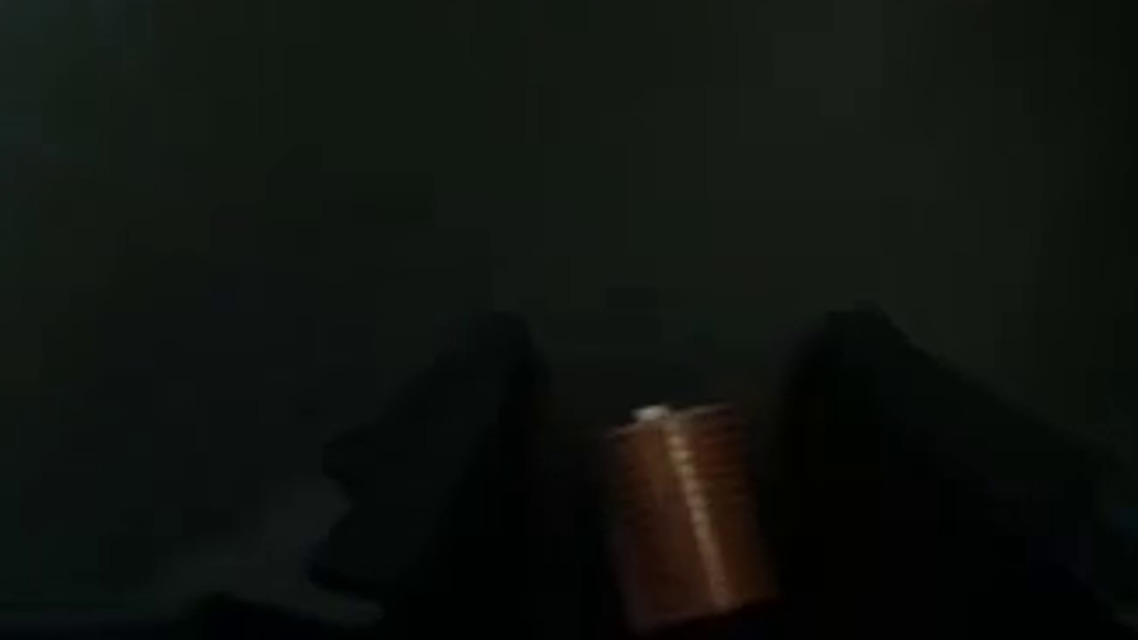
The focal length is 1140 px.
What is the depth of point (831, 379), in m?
0.095
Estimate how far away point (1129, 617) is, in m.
0.055
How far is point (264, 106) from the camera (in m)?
0.113
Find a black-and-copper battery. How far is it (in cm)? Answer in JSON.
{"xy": [691, 557], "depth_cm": 9.3}
